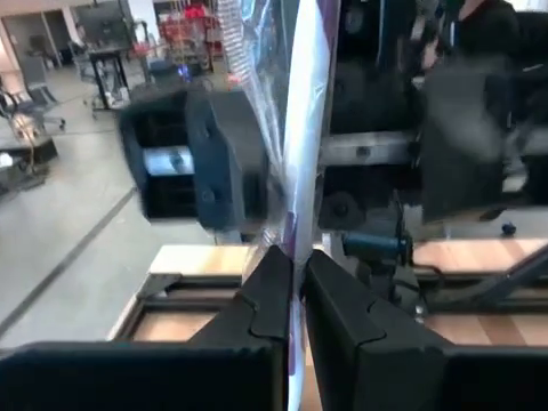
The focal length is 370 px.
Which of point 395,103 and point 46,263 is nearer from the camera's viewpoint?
point 395,103

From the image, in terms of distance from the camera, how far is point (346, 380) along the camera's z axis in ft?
0.21

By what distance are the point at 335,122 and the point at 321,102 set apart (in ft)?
0.22

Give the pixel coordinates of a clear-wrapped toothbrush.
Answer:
[297,136]

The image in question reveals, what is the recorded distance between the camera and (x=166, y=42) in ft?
16.76

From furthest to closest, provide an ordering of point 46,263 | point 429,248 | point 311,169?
1. point 46,263
2. point 429,248
3. point 311,169

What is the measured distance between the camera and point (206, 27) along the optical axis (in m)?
5.15

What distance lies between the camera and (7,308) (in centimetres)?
194.6

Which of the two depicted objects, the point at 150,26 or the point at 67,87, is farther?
the point at 67,87

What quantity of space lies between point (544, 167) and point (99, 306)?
209.4cm

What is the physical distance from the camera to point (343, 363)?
6.6 centimetres

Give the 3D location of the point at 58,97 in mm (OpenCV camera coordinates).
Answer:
(-3159, -1584, 5296)

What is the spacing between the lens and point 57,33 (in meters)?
5.03

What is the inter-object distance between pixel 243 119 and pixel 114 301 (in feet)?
6.72

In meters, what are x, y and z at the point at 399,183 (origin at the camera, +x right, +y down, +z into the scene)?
(0.057, -0.010, 0.169)

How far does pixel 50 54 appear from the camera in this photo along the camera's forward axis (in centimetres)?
503.5

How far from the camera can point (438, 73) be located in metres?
0.13

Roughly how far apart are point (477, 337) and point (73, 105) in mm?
6178
